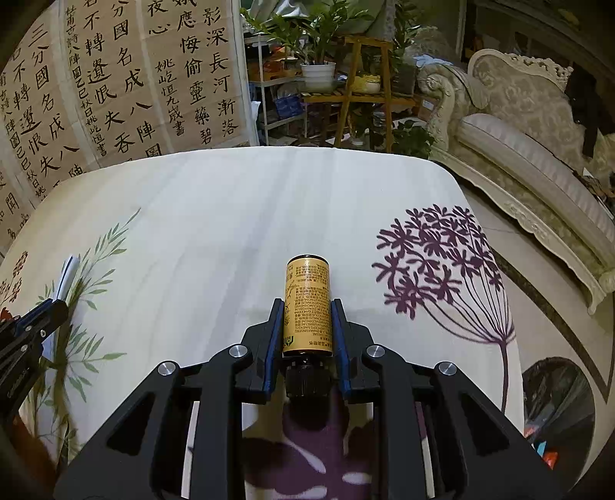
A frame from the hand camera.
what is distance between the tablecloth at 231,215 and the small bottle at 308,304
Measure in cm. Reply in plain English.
The direct distance between the tablecloth at 231,215 and the small bottle at 308,304 works out to 11.0 centimetres.
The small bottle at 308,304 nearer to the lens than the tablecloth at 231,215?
yes
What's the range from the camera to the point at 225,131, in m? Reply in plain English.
The point at 225,131 lies at roughly 0.815 metres from the camera.
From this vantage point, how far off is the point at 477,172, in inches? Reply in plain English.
The range from the camera to the point at 477,172 is 41.2 inches.
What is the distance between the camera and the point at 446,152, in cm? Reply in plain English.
From the lens, the point at 446,152 is about 115.1 centimetres away.
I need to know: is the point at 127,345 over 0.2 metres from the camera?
no
